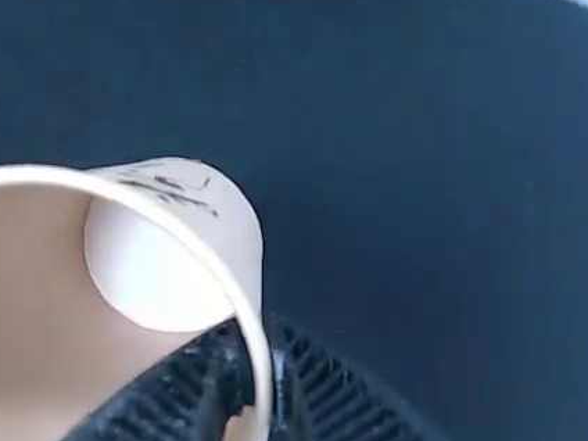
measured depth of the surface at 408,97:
13.9 inches
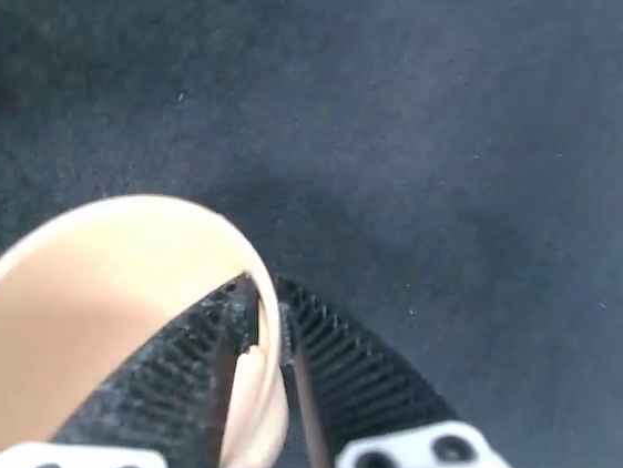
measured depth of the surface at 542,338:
9.5 inches
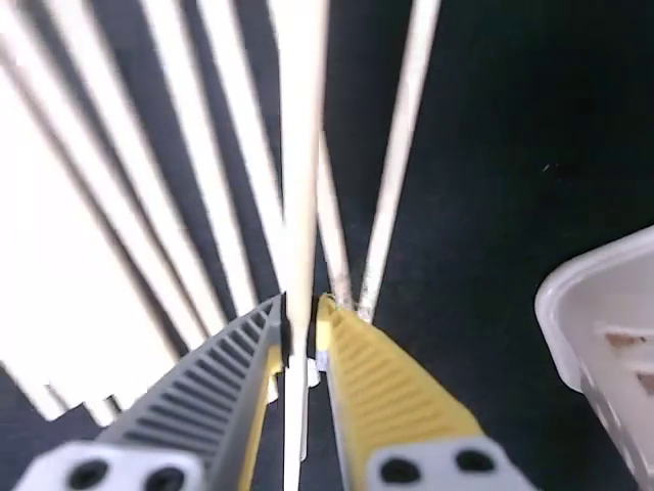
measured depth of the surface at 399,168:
5.1 inches
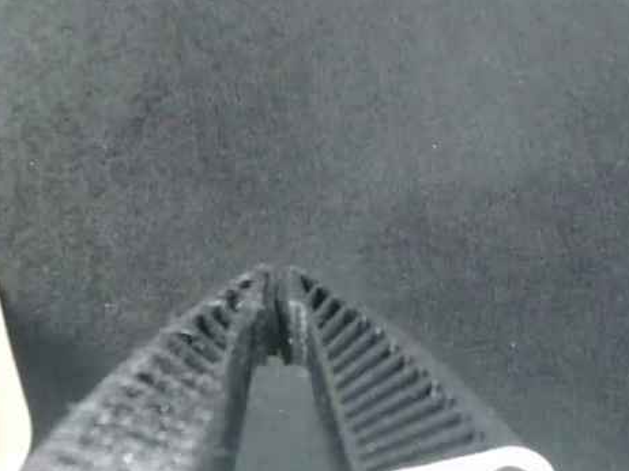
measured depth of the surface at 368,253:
7.9 inches
